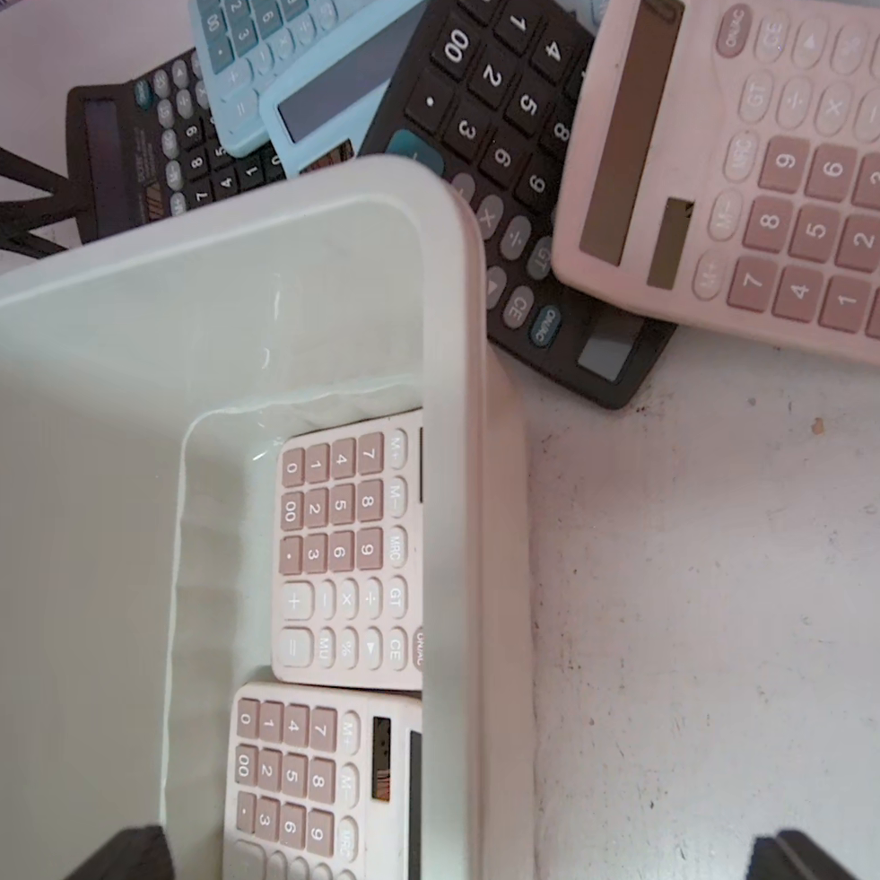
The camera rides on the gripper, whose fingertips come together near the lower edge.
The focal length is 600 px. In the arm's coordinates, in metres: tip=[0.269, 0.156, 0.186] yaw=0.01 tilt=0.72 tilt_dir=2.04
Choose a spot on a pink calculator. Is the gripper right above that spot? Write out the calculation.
Pink calculator: at (783, 126)
Going straight down, the gripper lands at: (623, 720)
Error right in the picture ≈ 0.073 m
Error up in the picture ≈ 0.213 m
Picture right, in the arm's axes = (cos(yaw), sin(yaw)) = (cos(0.01), sin(0.01)) = (1.000, 0.010)
Picture up, in the arm's axes = (-sin(yaw), cos(yaw)) = (-0.010, 1.000)
Move = error right * picture right + error up * picture up = 0.073 * (1.000, 0.010) + 0.213 * (-0.010, 1.000) = (0.071, 0.214) m
New position = tip + move = (0.269, 0.156) + (0.071, 0.214) = (0.340, 0.370) m
Distance to move = sqrt(0.071^2 + 0.214^2) = 0.225 m
Lined up (within 0.02 m)? 0.225 >= 0.02, so no
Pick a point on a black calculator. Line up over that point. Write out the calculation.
Black calculator: at (478, 104)
Going straight down, the gripper lands at: (623, 720)
Error right in the picture ≈ -0.040 m
Error up in the picture ≈ 0.230 m
Picture right, in the arm's axes = (cos(yaw), sin(yaw)) = (cos(0.01), sin(0.01)) = (1.000, 0.010)
Picture up, in the arm's axes = (-sin(yaw), cos(yaw)) = (-0.010, 1.000)
Move = error right * picture right + error up * picture up = -0.040 * (1.000, 0.010) + 0.230 * (-0.010, 1.000) = (-0.042, 0.230) m
New position = tip + move = (0.269, 0.156) + (-0.042, 0.230) = (0.227, 0.386) m
Distance to move = sqrt((-0.042)^2 + 0.230^2) = 0.234 m
Lined up already (within 0.02 m)? 0.234 >= 0.02, so no
